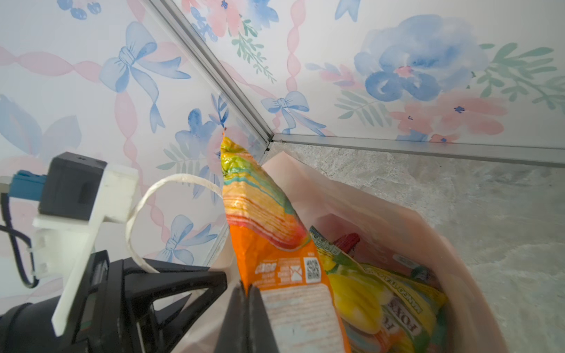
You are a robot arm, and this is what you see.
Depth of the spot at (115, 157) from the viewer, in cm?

43 cm

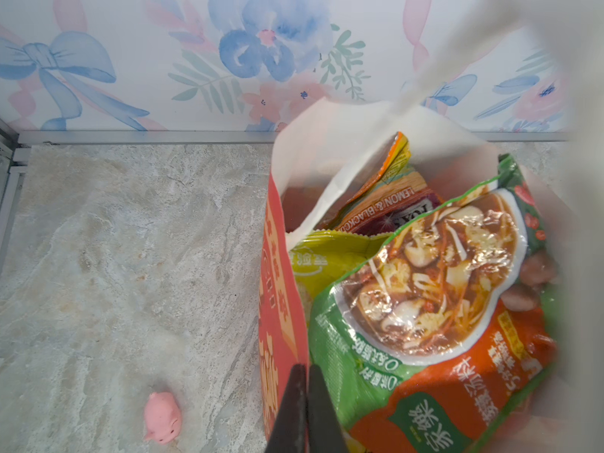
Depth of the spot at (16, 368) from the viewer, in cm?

28 cm

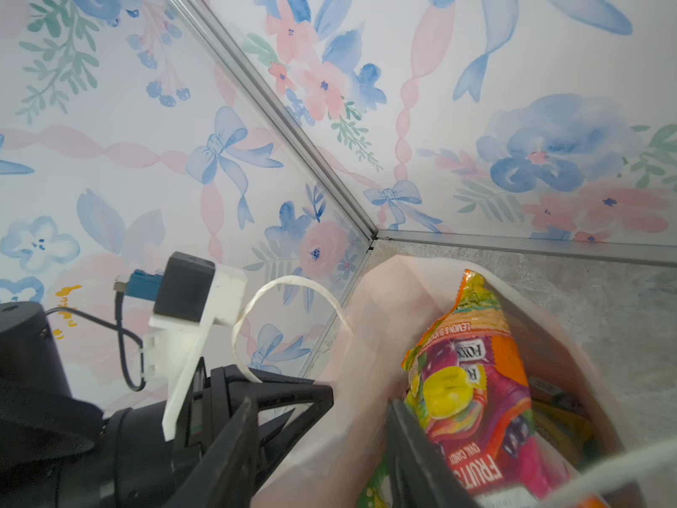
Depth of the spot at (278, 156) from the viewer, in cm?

59 cm

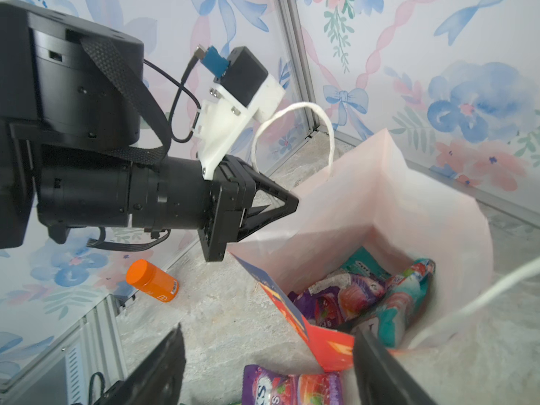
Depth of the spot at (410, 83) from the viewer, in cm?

47 cm

